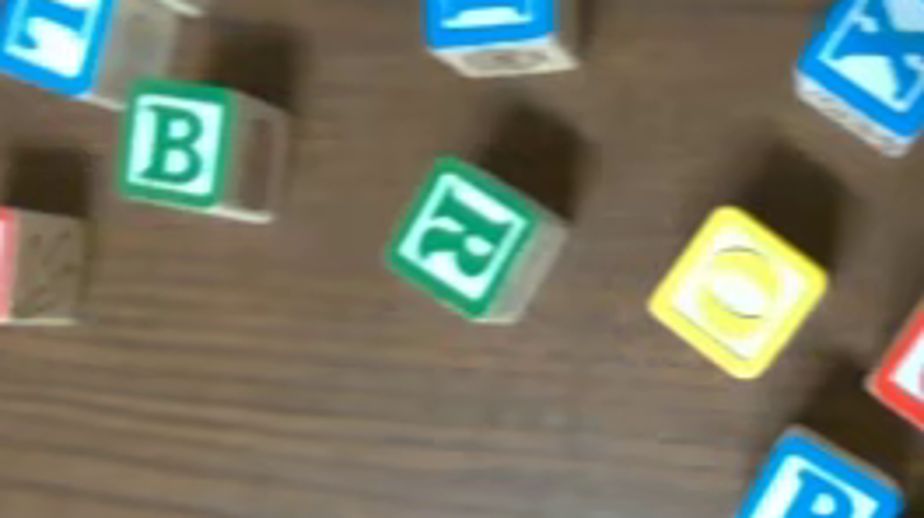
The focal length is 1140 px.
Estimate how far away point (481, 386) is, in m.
0.302
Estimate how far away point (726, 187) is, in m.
0.285
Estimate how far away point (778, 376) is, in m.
0.286
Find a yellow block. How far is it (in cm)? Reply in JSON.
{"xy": [736, 295], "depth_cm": 25.6}
